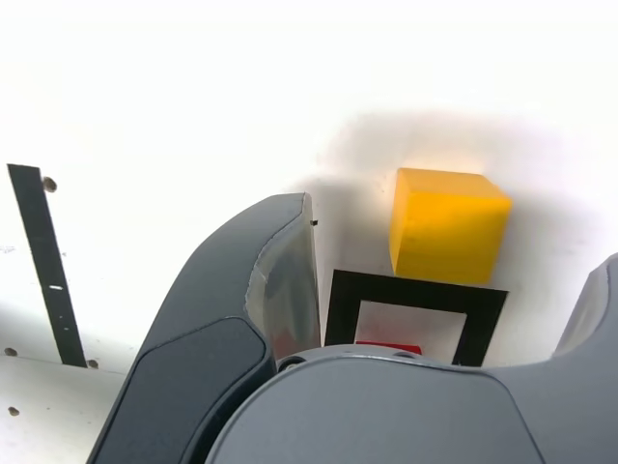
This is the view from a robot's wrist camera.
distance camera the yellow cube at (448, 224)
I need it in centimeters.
15.4 cm.
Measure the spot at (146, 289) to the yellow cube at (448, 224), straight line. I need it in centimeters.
18.4 cm.
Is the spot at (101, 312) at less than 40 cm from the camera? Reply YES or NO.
YES.
